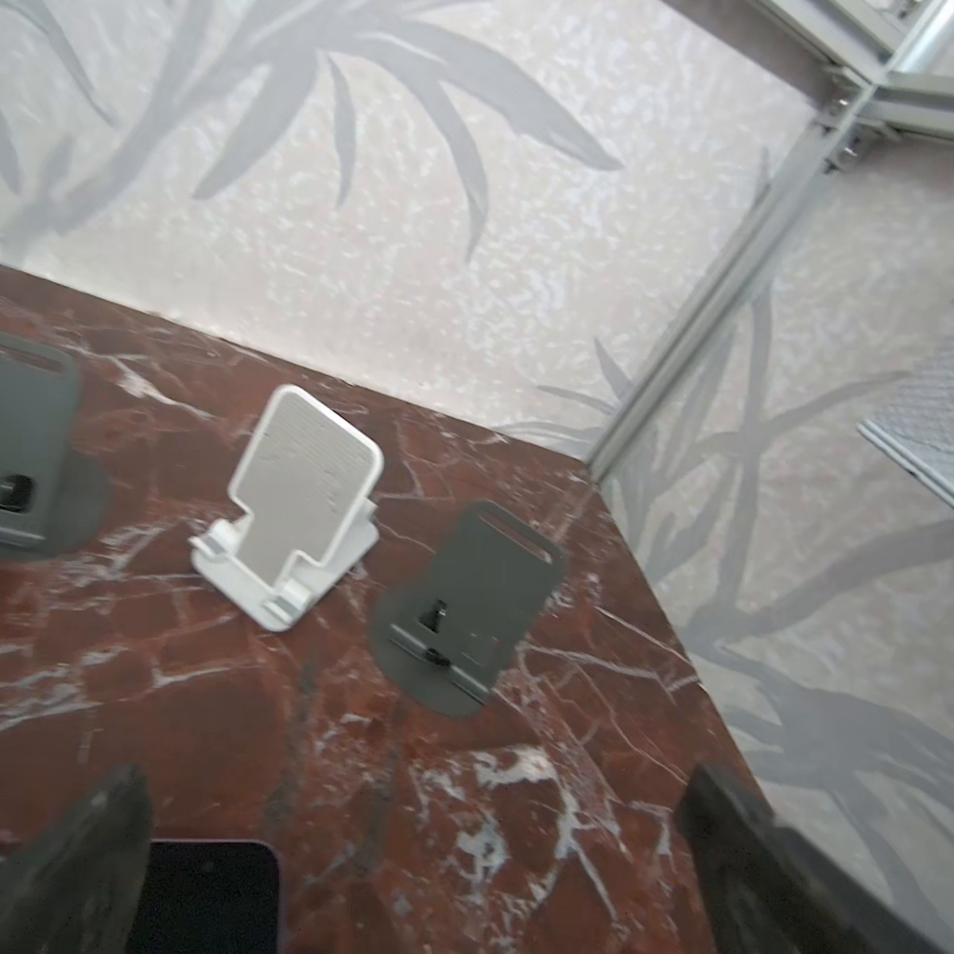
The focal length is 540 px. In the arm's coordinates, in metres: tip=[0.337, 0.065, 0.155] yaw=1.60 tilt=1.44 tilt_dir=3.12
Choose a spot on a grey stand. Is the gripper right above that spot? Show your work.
Grey stand: pixel (453, 621)
Going straight down, the gripper lands: below the picture
Offset right in the picture ~ 0.065 m
Offset up in the picture ~ 0.137 m
Picture right, in the arm's axes = (cos(yaw), sin(yaw)) = (cos(1.60), sin(1.60)) = (-0.029, 1.000)
Picture up, in the arm's axes = (-sin(yaw), cos(yaw)) = (-1.000, -0.029)
Move = offset right * picture right + offset up * picture up = 0.065 * (-0.029, 1.000) + 0.137 * (-1.000, -0.029) = (-0.139, 0.061) m
New position = tip + move = (0.337, 0.065) + (-0.139, 0.061) = (0.198, 0.126) m
Length of the move = sqrt((-0.139)**2 + 0.061**2) = 0.152 m
Lined up (within 0.02 m)? 0.152 >= 0.02, so no
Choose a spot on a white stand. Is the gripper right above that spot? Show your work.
White stand: pixel (278, 554)
Going straight down, the gripper lands: below the picture
Offset right in the picture ~ -0.027 m
Offset up in the picture ~ 0.163 m
Picture right, in the arm's axes = (cos(yaw), sin(yaw)) = (cos(1.60), sin(1.60)) = (-0.029, 1.000)
Picture up, in the arm's axes = (-sin(yaw), cos(yaw)) = (-1.000, -0.029)
Move = offset right * picture right + offset up * picture up = -0.027 * (-0.029, 1.000) + 0.163 * (-1.000, -0.029) = (-0.162, -0.032) m
New position = tip + move = (0.337, 0.065) + (-0.162, -0.032) = (0.175, 0.033) m
Length of the move = sqrt((-0.162)**2 + (-0.032)**2) = 0.165 m
Lined up (within 0.02 m)? 0.165 >= 0.02, so no
